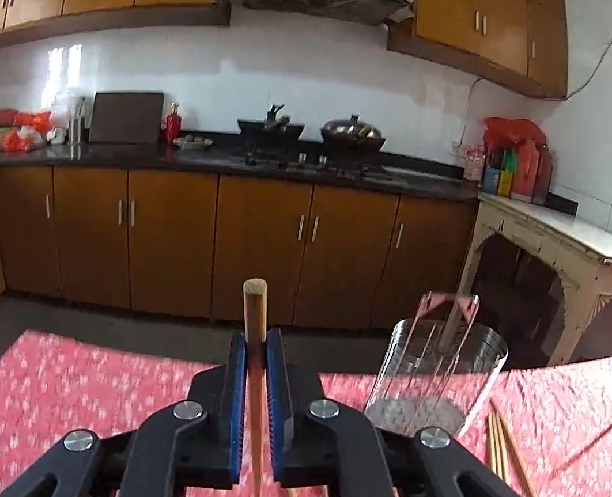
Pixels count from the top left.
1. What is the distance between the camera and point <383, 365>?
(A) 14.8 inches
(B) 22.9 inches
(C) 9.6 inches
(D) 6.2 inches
A
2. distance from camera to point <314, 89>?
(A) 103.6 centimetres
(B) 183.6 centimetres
B
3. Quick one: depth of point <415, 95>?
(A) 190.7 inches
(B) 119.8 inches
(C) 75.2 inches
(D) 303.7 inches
C
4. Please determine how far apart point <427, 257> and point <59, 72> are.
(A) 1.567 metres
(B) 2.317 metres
B
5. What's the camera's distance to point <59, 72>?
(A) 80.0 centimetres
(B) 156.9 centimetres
B
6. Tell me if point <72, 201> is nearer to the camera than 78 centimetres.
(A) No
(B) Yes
A
